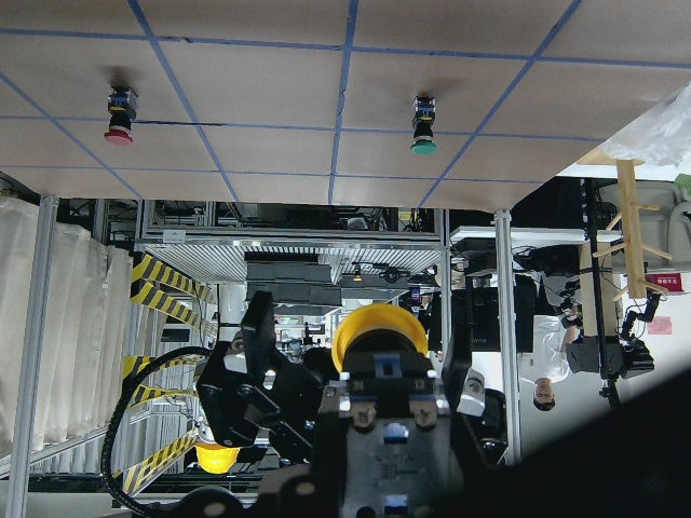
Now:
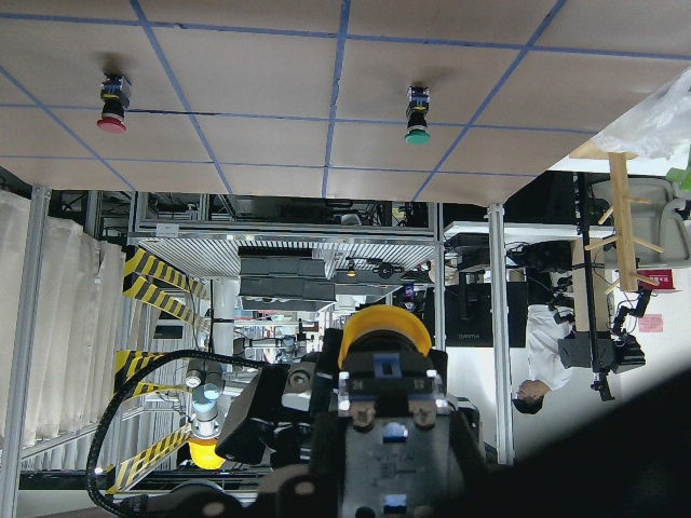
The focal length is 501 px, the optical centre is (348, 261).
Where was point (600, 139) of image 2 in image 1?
[608, 146]
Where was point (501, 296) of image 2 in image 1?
[508, 300]
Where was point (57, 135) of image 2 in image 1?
[65, 145]
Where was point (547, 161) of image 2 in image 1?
[555, 168]
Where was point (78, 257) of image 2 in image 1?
[86, 262]
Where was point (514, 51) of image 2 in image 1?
[521, 61]
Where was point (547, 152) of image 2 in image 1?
[554, 159]
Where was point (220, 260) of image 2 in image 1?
[227, 265]
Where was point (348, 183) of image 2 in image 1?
[354, 191]
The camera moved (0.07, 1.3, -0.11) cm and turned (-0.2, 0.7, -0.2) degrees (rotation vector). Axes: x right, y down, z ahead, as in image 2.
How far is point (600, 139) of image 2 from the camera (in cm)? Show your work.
In image 1: (608, 146)
Lens distortion: small
Without the rotation = (608, 146) rotated by (0.2, -0.7, 0.2) degrees = (601, 146)
Disparity in y = 146 - 139 = 7 px, too small to triangulate
Depth ~ 93.7 cm
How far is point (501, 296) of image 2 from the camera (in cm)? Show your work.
In image 1: (508, 300)
Lens distortion: small
Without the rotation = (508, 300) rotated by (0.2, -0.7, 0.2) degrees = (501, 299)
Disparity in y = 299 - 296 = 3 px, too small to triangulate
Depth ~ 131.9 cm
